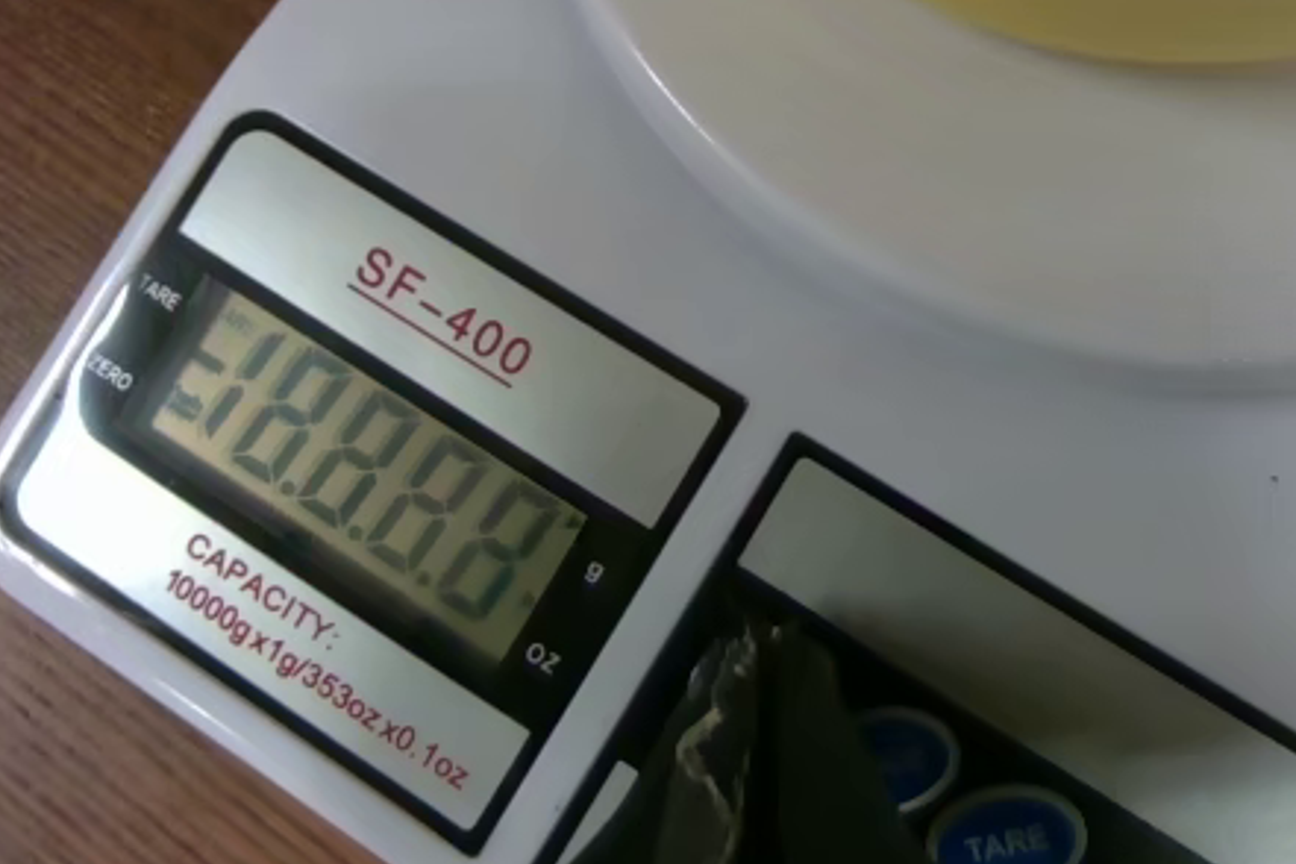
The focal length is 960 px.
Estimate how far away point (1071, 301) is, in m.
0.09
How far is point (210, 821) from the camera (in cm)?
11.4
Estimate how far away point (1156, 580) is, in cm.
9.7
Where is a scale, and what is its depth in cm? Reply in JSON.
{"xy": [483, 392], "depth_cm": 10.4}
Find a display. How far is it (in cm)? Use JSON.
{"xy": [365, 474], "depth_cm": 10.4}
